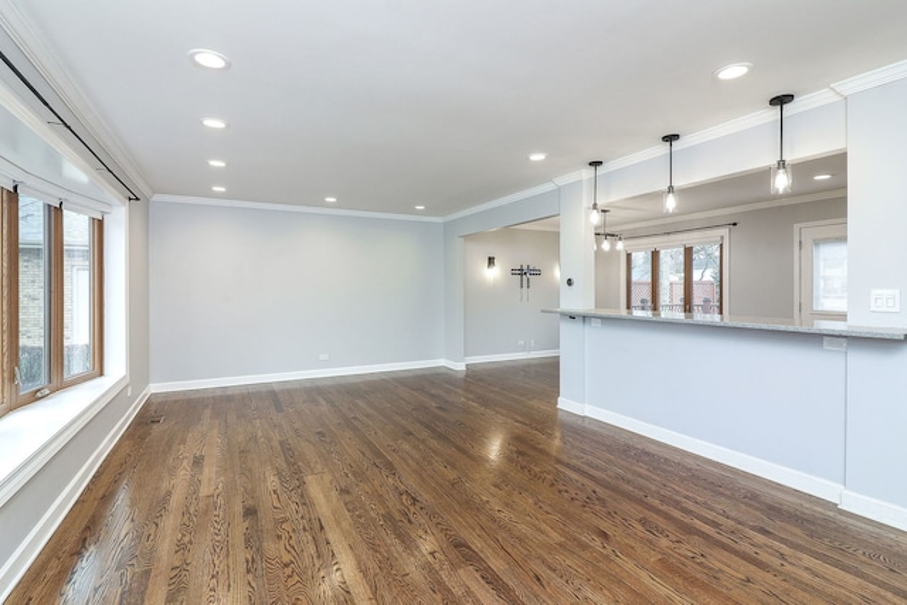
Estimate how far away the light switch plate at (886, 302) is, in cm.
256.2
